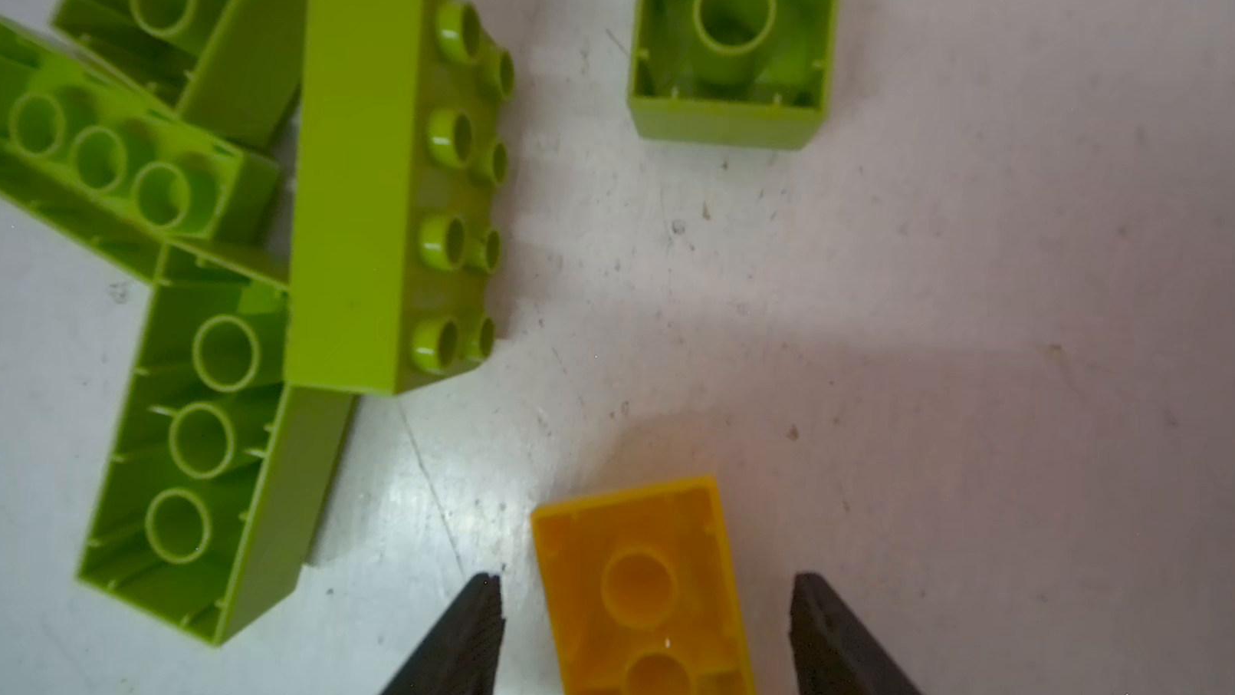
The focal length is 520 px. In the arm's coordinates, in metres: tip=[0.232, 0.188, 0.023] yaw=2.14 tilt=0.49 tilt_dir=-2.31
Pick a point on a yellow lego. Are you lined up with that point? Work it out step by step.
Yellow lego: pixel (634, 551)
Spot straight below the gripper: (632, 602)
Gap right in the image ≈ 0.002 m
Gap up in the image ≈ 0.012 m
Image right, in the arm's axes = (cos(yaw), sin(yaw)) = (cos(2.14), sin(2.14)) = (-0.539, 0.842)
Image up, in the arm's axes = (-sin(yaw), cos(yaw)) = (-0.842, -0.539)
Move = gap right · image right + gap up · image up = 0.002 · (-0.539, 0.842) + 0.012 · (-0.842, -0.539) = (-0.011, -0.005) m
Target = tip + move = (0.232, 0.188) + (-0.011, -0.005) = (0.221, 0.183) m
Length of the move = √((-0.011)² + (-0.005)²) = 0.012 m
Lined up (within 0.02 m)? 0.012 < 0.02, so yes
